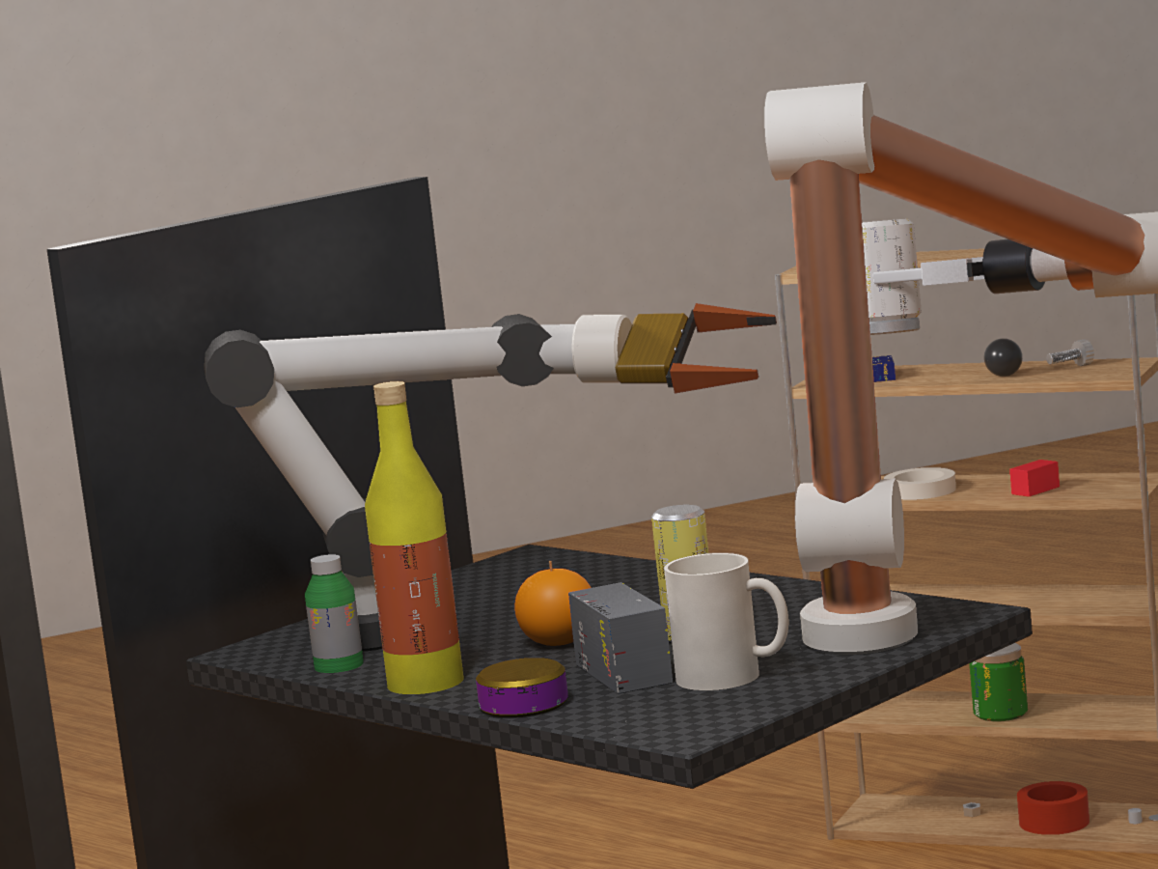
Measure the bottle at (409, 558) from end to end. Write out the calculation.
True size ~ 30.6 cm
Opposite edges: (388, 382), (426, 692)
Size in pixels = sqrt((426 - 388)**2 + (692 - 382)**2) = 312 px
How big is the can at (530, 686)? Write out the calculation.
True size ~ 8.2 cm
Opposite edges: (478, 693), (565, 682)
Size in pixels = sqrt((565 - 478)**2 + (693 - 682)**2) = 88 px
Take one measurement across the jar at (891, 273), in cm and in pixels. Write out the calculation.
True size ~ 12.6 cm
Opposite edges: (888, 220), (896, 332)
Size in pixels = sqrt((896 - 888)**2 + (332 - 220)**2) = 112 px
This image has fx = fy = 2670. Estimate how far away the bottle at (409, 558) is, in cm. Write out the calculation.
Depth = focal length * true size / size in pixels = 2670 * 30.6 / 312 = 261.9 cm
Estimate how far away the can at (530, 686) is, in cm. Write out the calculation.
Depth = focal length * true size / size in pixels = 2670 * 8.2 / 88 = 248.8 cm
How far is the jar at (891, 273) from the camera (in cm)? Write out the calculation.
Depth = focal length * true size / size in pixels = 2670 * 12.6 / 112 = 300.4 cm
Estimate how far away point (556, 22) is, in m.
6.194
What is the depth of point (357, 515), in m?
2.758
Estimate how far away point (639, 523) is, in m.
6.431
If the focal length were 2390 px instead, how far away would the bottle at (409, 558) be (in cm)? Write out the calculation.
Depth = focal length * true size / size in pixels = 2390 * 30.6 / 312 = 234.4 cm
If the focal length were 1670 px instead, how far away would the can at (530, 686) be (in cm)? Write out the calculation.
Depth = focal length * true size / size in pixels = 1670 * 8.2 / 88 = 155.6 cm
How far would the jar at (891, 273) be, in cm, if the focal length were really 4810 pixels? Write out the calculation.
Depth = focal length * true size / size in pixels = 4810 * 12.6 / 112 = 541.1 cm
